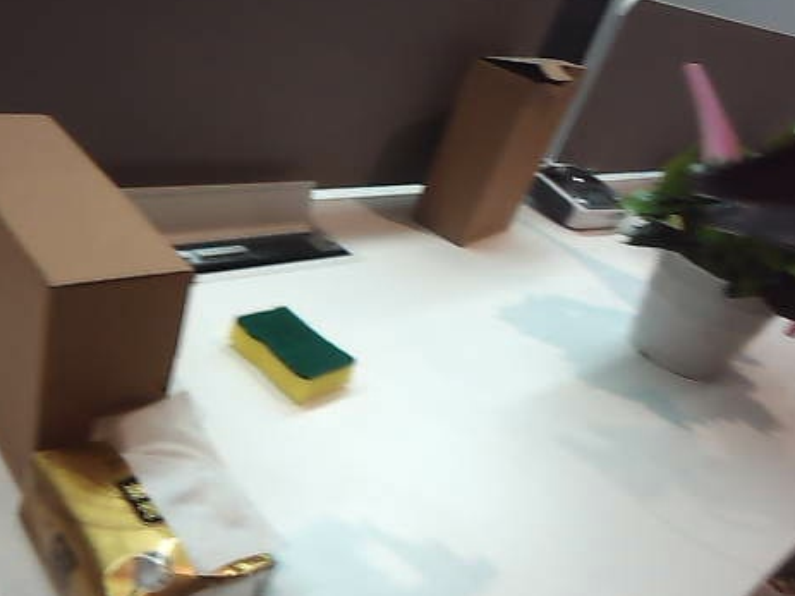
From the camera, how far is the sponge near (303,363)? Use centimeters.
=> 69.2 centimeters
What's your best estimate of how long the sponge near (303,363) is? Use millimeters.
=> 112 millimeters
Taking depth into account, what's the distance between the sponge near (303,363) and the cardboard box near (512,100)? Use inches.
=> 20.8 inches
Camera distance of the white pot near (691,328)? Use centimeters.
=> 91.6 centimeters
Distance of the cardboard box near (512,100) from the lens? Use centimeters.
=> 100.4 centimeters
